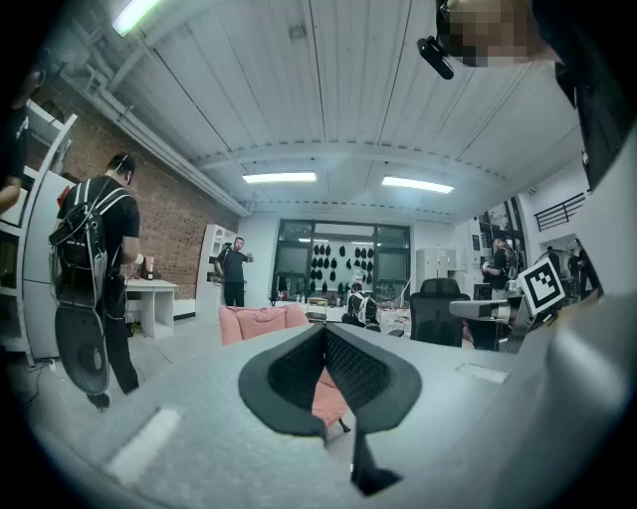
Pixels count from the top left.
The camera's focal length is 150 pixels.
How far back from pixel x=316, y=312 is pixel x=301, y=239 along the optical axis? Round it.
around 4 feet
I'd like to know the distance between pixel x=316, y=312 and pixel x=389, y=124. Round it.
around 10 feet
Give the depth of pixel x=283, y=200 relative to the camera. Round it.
around 12 feet
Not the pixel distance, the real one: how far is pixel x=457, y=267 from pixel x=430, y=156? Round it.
around 8 feet
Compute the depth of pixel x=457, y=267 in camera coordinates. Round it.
around 9 feet
